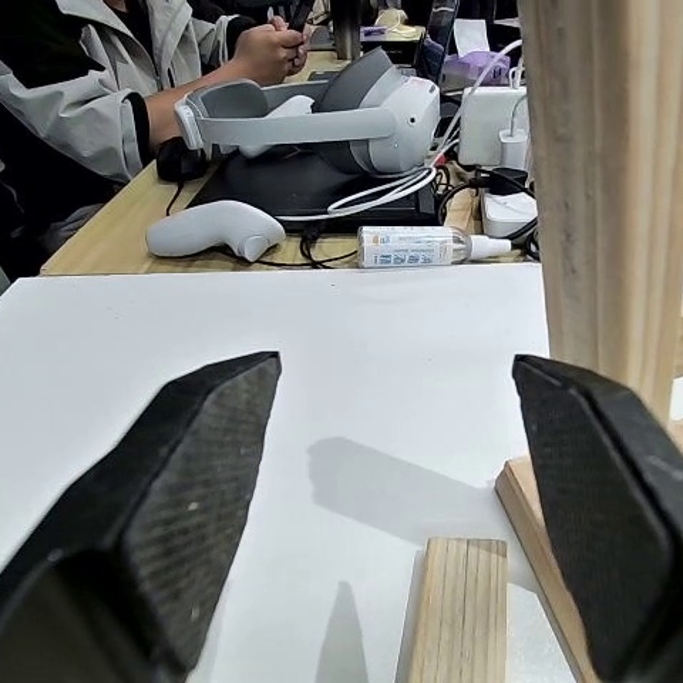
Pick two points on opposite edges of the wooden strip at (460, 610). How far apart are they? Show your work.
Real size ≈ 3.5 cm
Endpoints: (418, 610), (505, 611)
Size in pixels = sqrt((505 - 418)^2 + (611 - 610)^2) = 87 px
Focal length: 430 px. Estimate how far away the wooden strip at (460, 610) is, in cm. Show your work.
Depth = focal length * real size / size in pixels = 430 * 3.5 / 87 = 17.3 cm
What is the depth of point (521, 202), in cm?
43.7
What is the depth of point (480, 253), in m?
0.395
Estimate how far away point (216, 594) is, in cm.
6.9
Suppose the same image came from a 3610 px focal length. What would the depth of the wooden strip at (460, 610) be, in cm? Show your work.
Depth = focal length * real size / size in pixels = 3610 * 3.5 / 87 = 145.2 cm
